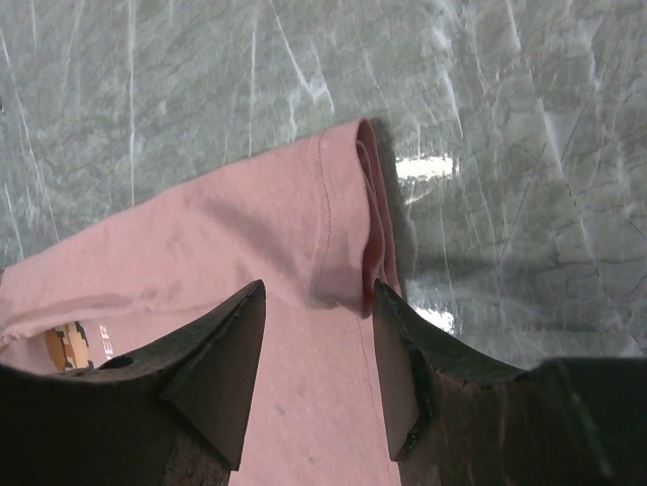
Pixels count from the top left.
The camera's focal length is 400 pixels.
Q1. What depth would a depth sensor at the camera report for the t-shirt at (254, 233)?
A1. ~19.3 centimetres

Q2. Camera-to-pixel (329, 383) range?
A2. ~20.4 centimetres

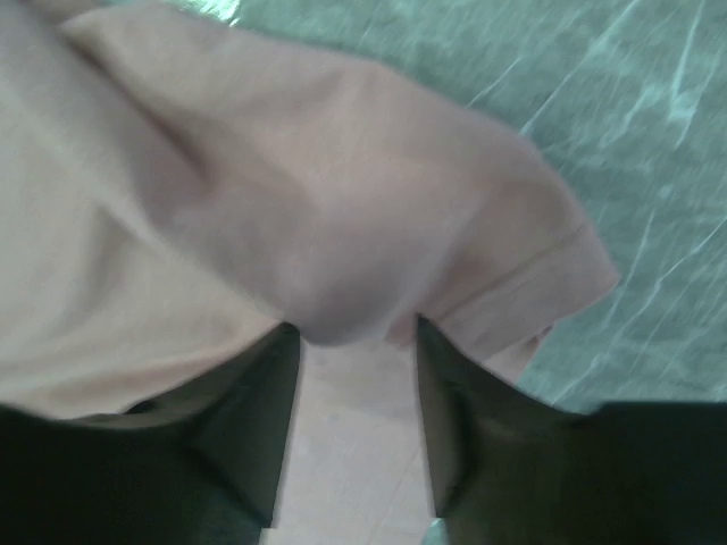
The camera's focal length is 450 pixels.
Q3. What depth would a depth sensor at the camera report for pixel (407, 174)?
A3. ~15.6 centimetres

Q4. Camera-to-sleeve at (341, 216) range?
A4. ~16.0 centimetres

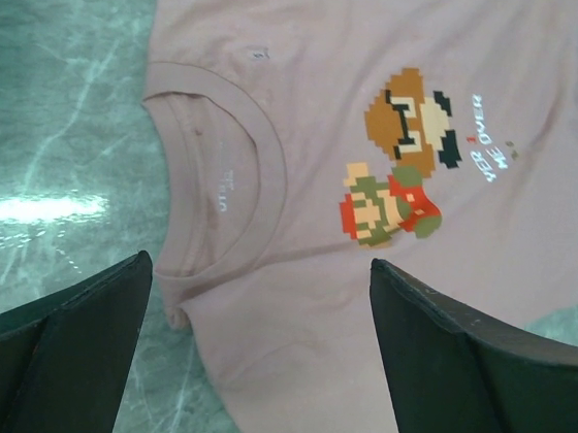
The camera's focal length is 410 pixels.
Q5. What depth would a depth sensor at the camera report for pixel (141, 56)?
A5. ~29.8 centimetres

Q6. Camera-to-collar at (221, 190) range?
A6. ~31.5 centimetres

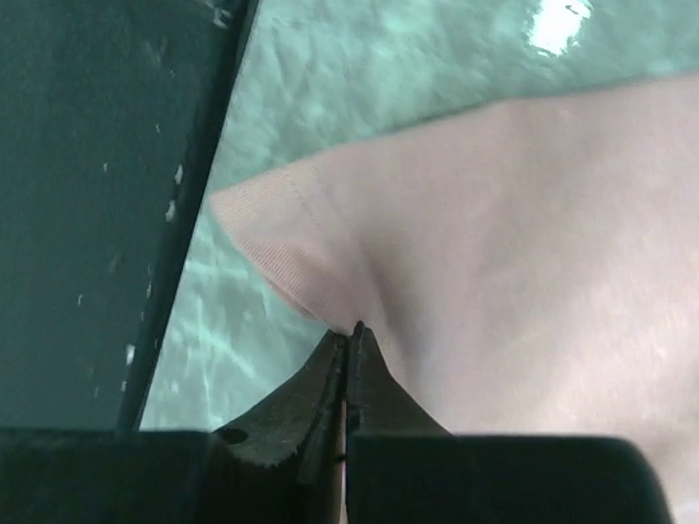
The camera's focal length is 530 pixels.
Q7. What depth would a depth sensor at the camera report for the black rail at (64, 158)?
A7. ~14.1 centimetres

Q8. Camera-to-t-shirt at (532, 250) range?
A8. ~14.0 centimetres

